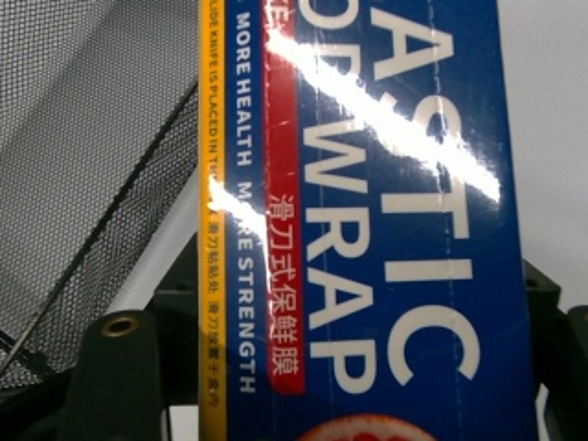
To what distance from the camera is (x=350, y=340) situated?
0.068m

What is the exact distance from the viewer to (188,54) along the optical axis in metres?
0.306

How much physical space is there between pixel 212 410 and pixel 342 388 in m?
0.022

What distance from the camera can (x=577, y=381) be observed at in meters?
0.060

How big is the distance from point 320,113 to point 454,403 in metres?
0.055

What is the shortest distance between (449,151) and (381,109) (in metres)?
0.014

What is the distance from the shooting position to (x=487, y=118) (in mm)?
71

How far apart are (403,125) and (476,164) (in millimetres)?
15

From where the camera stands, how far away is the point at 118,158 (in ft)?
0.942

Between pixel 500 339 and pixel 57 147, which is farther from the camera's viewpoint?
pixel 57 147

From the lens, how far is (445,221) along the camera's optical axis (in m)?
0.070

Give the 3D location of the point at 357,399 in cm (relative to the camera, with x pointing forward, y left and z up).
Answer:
(6.6, -1.1, -3.0)

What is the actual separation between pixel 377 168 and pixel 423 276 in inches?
0.82

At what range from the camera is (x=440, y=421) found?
2.58 inches

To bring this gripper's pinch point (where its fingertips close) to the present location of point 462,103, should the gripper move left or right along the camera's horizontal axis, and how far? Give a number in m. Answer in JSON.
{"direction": "right", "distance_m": 0.019}

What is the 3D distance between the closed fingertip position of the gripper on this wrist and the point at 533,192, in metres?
0.174

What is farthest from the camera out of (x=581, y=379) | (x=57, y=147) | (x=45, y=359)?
(x=57, y=147)

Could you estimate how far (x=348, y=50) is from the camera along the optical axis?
0.243 ft

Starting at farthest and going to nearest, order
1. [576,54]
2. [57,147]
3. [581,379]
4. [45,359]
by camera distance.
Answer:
1. [57,147]
2. [576,54]
3. [45,359]
4. [581,379]

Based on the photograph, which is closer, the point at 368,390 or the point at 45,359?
the point at 368,390

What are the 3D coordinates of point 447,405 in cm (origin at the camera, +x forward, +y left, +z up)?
(6.6, -2.6, -3.1)

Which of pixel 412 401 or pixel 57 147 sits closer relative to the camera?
pixel 412 401

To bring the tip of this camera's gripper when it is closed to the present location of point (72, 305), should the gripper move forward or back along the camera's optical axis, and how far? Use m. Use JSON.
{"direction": "forward", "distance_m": 0.101}

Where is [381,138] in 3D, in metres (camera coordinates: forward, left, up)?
(0.072, -0.016, 0.015)

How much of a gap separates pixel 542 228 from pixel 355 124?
19.8 cm

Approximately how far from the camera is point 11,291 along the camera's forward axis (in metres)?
0.268

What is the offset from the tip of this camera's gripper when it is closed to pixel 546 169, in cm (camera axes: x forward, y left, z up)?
(11.8, -13.7, 3.6)
